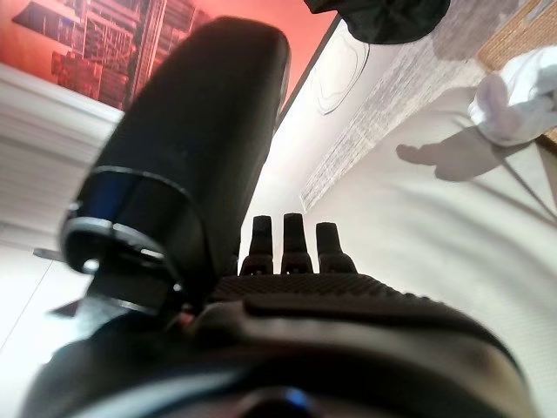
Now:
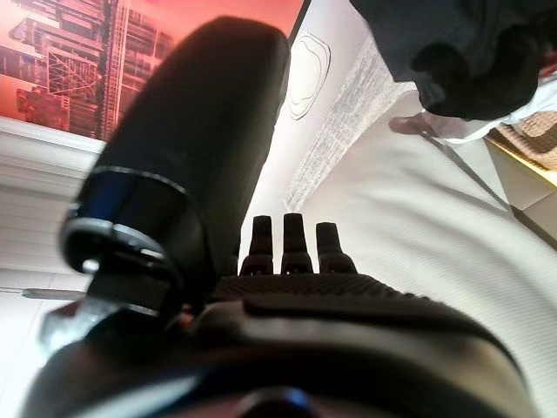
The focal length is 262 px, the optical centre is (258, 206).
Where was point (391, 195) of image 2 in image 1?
[424, 189]
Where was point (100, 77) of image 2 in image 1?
[134, 49]
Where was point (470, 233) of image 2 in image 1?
[510, 239]
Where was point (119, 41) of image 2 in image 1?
[157, 14]
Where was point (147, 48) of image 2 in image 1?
[184, 24]
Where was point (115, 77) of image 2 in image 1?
[148, 51]
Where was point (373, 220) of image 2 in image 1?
[401, 213]
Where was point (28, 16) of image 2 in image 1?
out of view
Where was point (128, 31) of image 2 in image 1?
[167, 5]
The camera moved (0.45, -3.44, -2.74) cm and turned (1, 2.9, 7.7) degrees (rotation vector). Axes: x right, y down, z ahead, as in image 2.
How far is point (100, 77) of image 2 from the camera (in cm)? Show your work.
In image 1: (134, 49)
Lens distortion: small
Corrected for the turn = (134, 49) rotated by (-1, -2.9, -7.7) degrees = (98, 70)
Parallax in y = 70 - 77 = -7 px, too small to triangulate
Depth ≈ 181.4 cm
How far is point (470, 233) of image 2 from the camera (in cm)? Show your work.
In image 1: (510, 239)
Lens distortion: small
Corrected for the turn = (510, 239) rotated by (-1, -2.9, -7.7) degrees = (488, 210)
Parallax in y = 210 - 233 = -23 px
Pixels from centre = 210 - 206 = 4 px
Depth = (focal length × move down - pixels from centre × move ahead) / parallax = (262 × (-3.44) - 4 × (-2.74)) / (-23) = (-901.28 - (-10.96)) / (-23) = -890.32 / (-23) = 38.7 cm
